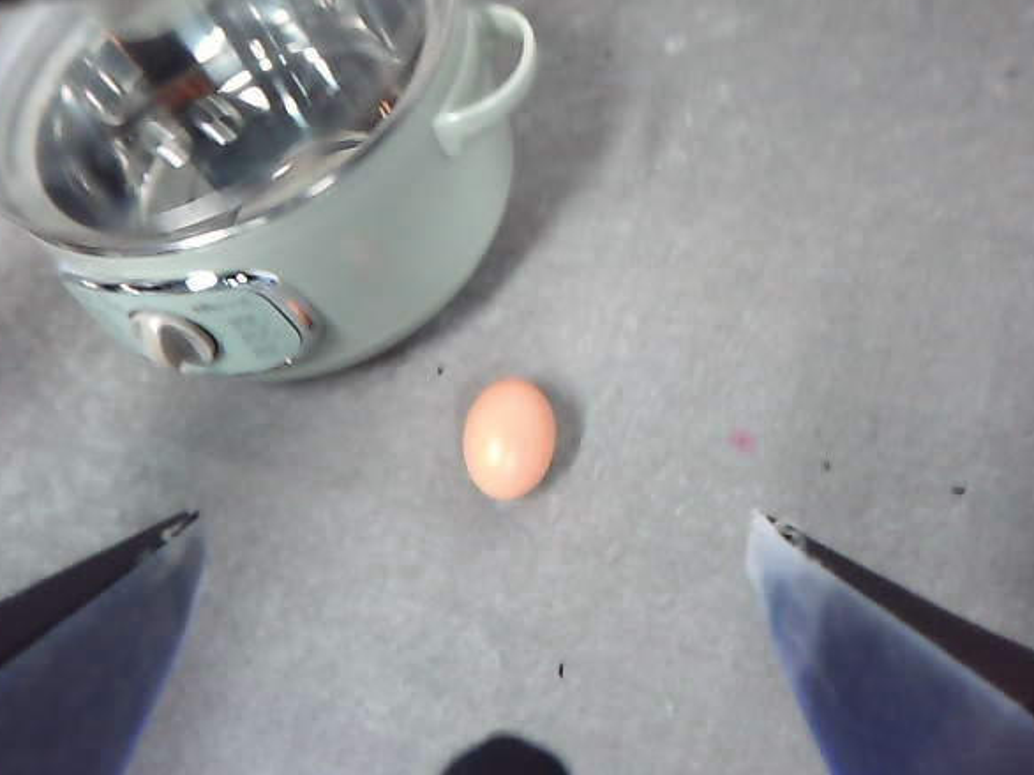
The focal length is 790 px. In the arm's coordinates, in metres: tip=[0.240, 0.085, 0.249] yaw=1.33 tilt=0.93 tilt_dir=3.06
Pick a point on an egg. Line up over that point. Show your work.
Egg: at (507, 438)
Spot straight below the gripper: (607, 730)
Offset right in the image ~ -0.034 m
Offset up in the image ~ 0.116 m
Image right, in the arm's axes = (cos(yaw), sin(yaw)) = (cos(1.33), sin(1.33)) = (0.238, 0.971)
Image up, in the arm's axes = (-sin(yaw), cos(yaw)) = (-0.971, 0.238)
Move = offset right * image right + offset up * image up = -0.034 * (0.238, 0.971) + 0.116 * (-0.971, 0.238) = (-0.121, -0.005) m
Target = tip + move = (0.240, 0.085) + (-0.121, -0.005) = (0.119, 0.080) m
Length of the move = sqrt((-0.121)**2 + (-0.005)**2) = 0.121 m
Lined up before moving (within 0.02 m)? 0.121 >= 0.02, so no
